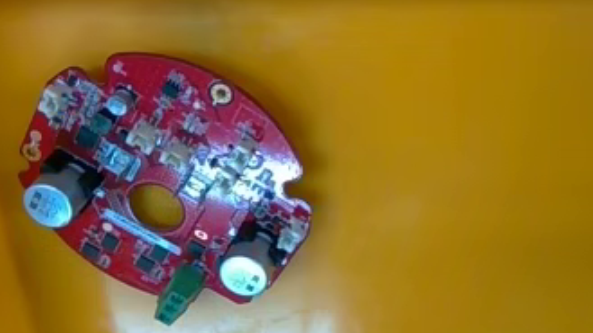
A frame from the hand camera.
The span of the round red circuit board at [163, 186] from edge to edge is 9.0 centimetres.
